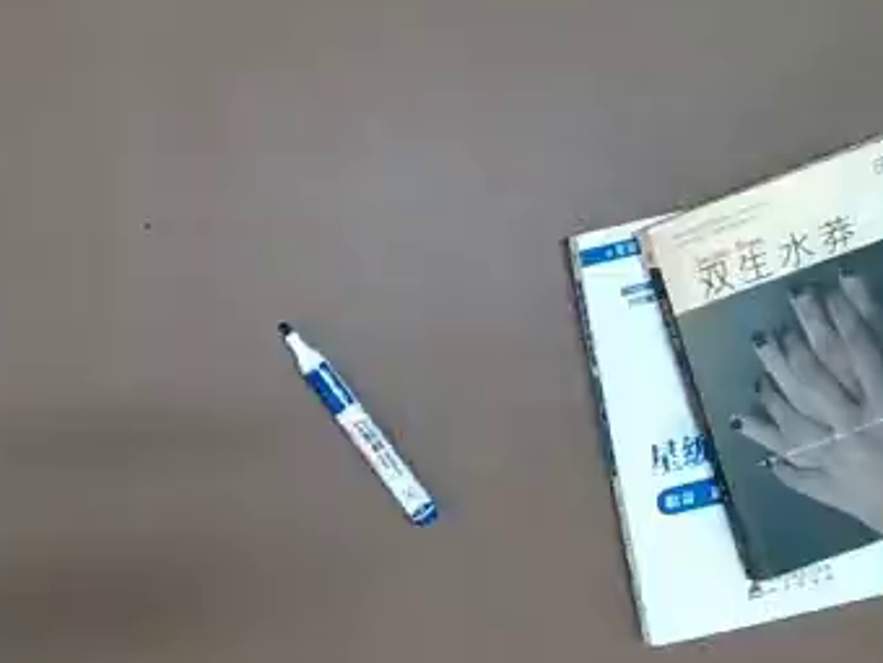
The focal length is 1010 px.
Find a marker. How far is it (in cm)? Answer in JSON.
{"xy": [357, 427], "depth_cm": 55.5}
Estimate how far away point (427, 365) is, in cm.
56.1
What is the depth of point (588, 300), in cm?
54.8
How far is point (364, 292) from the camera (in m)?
0.55
